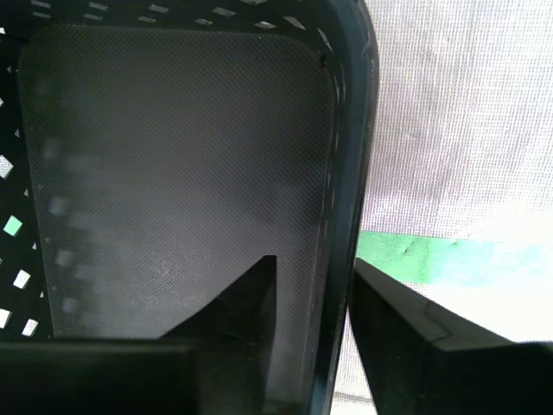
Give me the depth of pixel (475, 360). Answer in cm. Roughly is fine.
4 centimetres or so.

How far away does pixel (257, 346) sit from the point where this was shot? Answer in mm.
Roughly 68 millimetres from the viewpoint.

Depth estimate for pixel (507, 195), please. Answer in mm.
That's 110 millimetres.

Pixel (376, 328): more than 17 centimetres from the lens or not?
no

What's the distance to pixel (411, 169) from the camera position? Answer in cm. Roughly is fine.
Its depth is about 11 centimetres.

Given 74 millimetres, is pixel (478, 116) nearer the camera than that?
no

